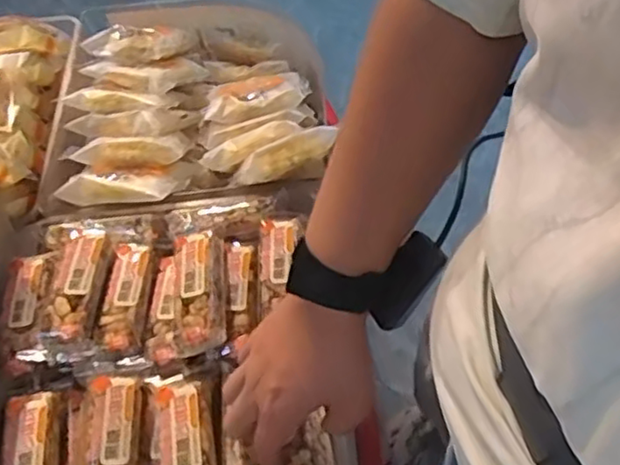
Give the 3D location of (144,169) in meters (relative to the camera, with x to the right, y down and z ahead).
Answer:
(-0.168, -0.067, 0.671)

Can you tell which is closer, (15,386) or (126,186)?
(15,386)

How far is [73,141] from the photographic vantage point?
72.2 cm

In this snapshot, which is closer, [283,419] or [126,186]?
[283,419]

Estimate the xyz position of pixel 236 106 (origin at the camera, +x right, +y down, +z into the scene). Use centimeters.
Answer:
(-7.9, -13.7, 68.9)

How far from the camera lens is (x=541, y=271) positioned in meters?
0.259

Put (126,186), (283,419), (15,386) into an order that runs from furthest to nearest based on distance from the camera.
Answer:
1. (126,186)
2. (15,386)
3. (283,419)

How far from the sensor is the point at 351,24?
1890 millimetres

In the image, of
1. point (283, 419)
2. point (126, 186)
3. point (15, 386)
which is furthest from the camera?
point (126, 186)

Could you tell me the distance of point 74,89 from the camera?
2.394 ft

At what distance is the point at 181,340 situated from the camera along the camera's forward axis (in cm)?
56.0

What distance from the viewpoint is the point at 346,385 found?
0.471 m

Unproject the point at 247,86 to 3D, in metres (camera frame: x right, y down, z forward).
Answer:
(-0.071, -0.169, 0.730)

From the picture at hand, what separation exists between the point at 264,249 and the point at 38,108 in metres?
0.348

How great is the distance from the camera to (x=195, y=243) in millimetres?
596

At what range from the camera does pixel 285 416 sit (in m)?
0.480

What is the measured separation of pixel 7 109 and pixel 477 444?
0.554 m

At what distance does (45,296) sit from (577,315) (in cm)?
48.6

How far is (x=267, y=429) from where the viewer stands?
0.485 meters

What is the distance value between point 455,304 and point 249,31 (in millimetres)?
577

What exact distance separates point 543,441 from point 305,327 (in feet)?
0.651

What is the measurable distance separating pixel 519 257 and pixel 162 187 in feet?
1.443
